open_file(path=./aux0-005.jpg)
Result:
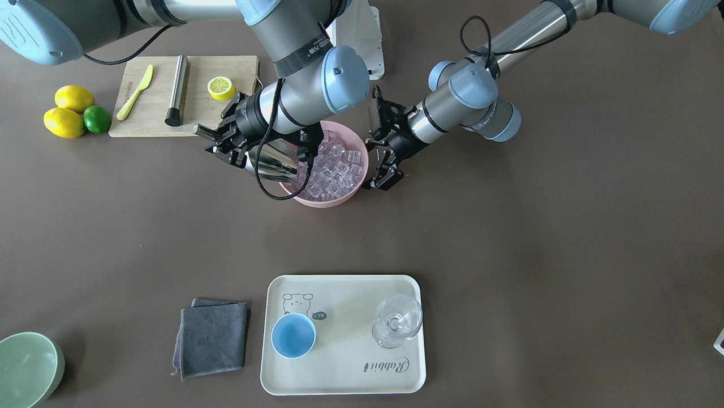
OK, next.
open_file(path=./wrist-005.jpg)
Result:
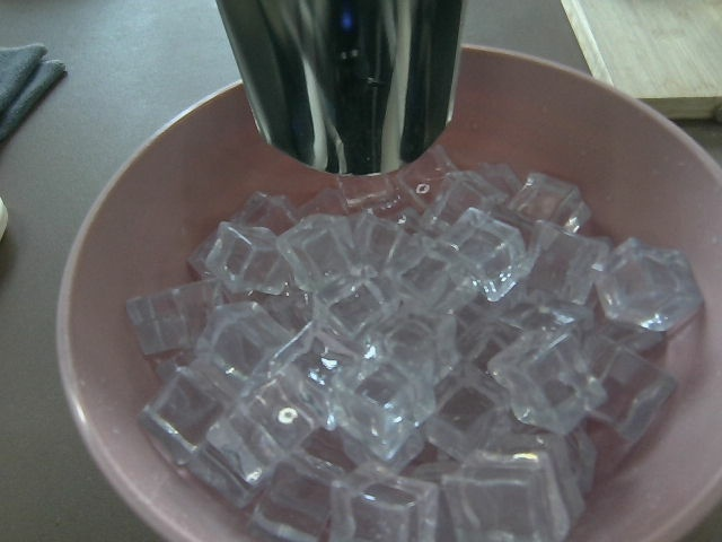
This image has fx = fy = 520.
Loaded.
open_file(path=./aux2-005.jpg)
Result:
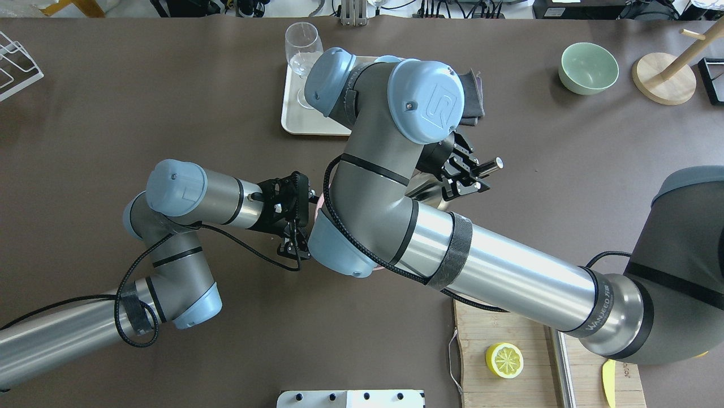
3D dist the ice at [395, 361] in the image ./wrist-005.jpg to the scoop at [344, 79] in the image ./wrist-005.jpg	9.7 cm
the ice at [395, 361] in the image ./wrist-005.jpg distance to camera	18.3 cm
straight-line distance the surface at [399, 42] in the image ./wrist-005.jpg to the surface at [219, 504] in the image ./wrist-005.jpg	14.2 cm
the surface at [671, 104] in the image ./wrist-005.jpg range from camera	31.6 cm
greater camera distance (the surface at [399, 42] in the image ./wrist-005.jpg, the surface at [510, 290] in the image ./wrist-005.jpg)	the surface at [510, 290] in the image ./wrist-005.jpg
